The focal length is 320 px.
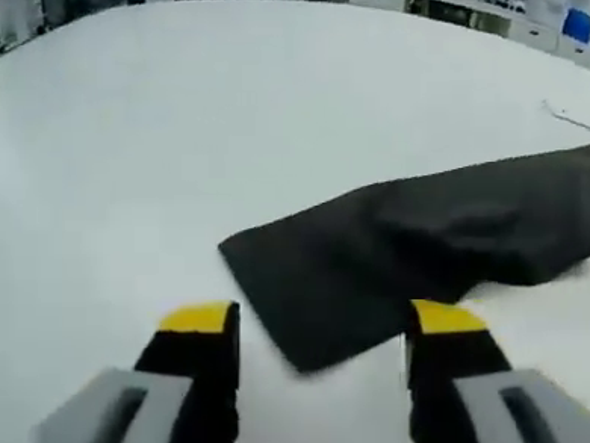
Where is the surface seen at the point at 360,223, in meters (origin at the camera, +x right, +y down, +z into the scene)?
(0.039, 0.001, 0.187)

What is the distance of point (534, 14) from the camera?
4.936 feet

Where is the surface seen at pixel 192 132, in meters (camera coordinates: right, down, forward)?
(-0.092, -0.077, 0.267)

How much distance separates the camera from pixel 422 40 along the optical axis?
535 mm

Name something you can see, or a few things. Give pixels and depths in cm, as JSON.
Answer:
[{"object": "dark sleeve", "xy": [425, 247], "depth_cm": 16.7}, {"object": "white worktop", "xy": [123, 148], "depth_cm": 25.0}]

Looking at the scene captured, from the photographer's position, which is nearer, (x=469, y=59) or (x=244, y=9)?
(x=469, y=59)

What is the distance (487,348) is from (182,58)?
0.503 metres

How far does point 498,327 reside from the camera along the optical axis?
135mm

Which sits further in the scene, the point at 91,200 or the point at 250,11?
the point at 250,11

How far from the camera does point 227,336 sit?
0.301 ft

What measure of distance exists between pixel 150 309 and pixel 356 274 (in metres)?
0.109

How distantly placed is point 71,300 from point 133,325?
0.155 feet

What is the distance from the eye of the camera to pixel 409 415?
4.40 inches

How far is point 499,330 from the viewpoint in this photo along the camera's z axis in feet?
0.440

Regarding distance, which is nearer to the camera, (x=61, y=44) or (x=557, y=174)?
(x=557, y=174)

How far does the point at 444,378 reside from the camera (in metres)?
0.066

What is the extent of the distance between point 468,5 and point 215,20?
2.034 meters

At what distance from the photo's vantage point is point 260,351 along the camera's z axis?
13.7 centimetres
